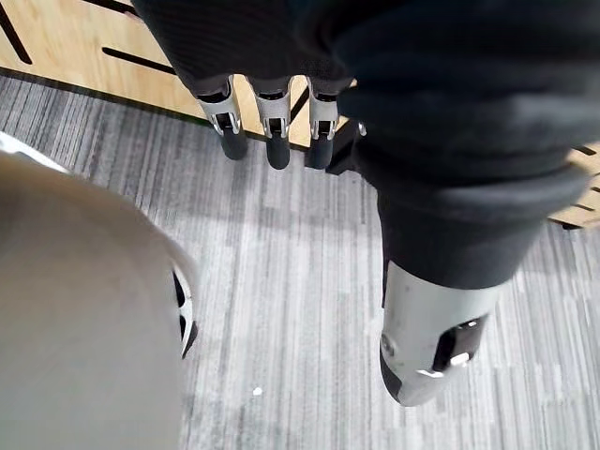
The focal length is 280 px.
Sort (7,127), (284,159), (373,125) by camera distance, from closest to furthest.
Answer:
(373,125)
(284,159)
(7,127)

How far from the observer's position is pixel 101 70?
0.554 metres

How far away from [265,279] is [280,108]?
1.840 ft

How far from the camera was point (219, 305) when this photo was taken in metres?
0.635

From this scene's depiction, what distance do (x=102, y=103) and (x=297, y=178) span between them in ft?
1.560

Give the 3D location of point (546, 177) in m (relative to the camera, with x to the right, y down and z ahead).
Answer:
(0.047, -0.011, 0.056)

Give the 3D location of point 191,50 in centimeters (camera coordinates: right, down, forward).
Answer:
(-3.3, -5.2, 8.1)

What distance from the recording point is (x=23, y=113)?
592 mm

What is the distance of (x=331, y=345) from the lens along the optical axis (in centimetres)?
69.6

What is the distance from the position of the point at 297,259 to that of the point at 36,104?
66.2 centimetres

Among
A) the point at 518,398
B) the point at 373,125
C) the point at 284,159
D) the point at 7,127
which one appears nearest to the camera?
the point at 373,125

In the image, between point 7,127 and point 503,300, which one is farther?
point 503,300

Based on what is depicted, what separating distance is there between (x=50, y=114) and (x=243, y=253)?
50.7 centimetres

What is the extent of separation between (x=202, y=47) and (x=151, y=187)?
647 mm

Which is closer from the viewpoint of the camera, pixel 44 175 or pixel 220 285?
pixel 44 175

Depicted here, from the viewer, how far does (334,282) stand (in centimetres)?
73.0

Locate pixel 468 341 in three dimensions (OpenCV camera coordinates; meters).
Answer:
(0.046, 0.031, 0.082)

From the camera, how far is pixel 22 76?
60.5 cm

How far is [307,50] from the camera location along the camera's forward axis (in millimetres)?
66

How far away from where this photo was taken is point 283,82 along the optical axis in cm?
13.3

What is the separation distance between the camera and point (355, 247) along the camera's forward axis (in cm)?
77.1

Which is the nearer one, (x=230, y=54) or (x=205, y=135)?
(x=230, y=54)

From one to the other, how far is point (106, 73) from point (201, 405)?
27.33 inches
